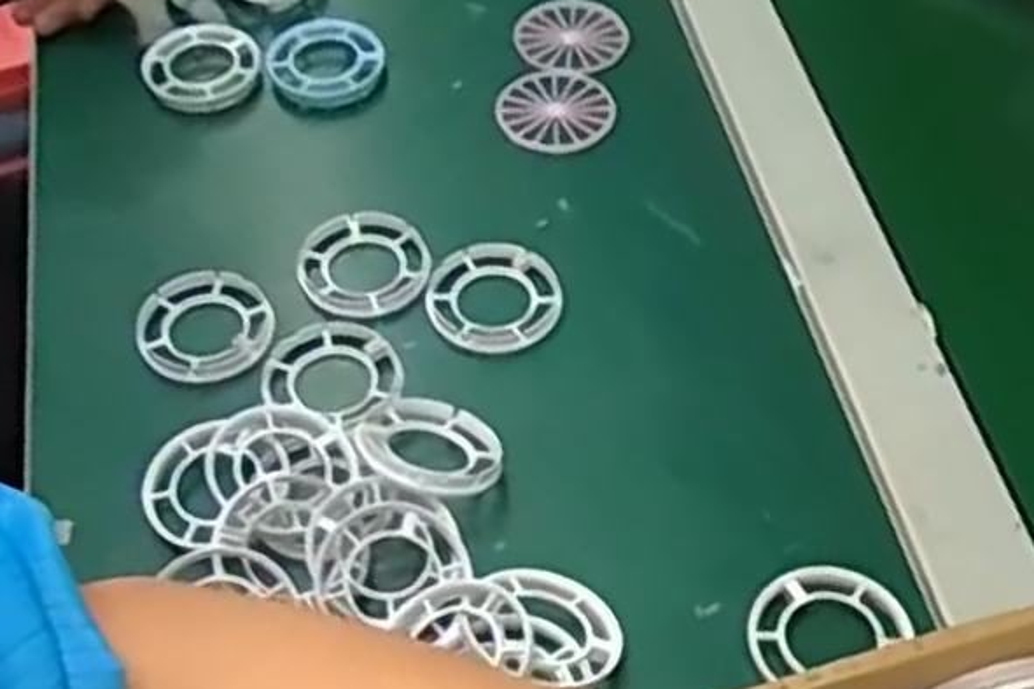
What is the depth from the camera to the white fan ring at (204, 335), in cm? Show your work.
Edge pixels: (134, 327), (276, 327)
Real span across the line of sight ~ 5.5 cm
Apparent span = 276 - 134 = 142 px
Focal length ~ 1310 px
Depth = focal length * real span / apparent span = 1310 * 5.5 / 142 = 50.7 cm
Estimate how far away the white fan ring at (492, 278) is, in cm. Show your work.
Edge pixels: (424, 299), (564, 299)
Real span across the line of sight ~ 5.5 cm
Apparent span = 564 - 424 = 140 px
Depth = focal length * real span / apparent span = 1310 * 5.5 / 140 = 51.5 cm
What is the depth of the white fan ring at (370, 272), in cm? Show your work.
Edge pixels: (296, 266), (432, 266)
Real span across the line of sight ~ 5.5 cm
Apparent span = 432 - 296 = 136 px
Depth = focal length * real span / apparent span = 1310 * 5.5 / 136 = 53.0 cm
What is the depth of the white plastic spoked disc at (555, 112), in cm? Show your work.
Edge pixels: (494, 112), (617, 112)
Real span across the line of sight ~ 5.4 cm
Apparent span = 617 - 494 = 123 px
Depth = focal length * real span / apparent span = 1310 * 5.4 / 123 = 57.5 cm
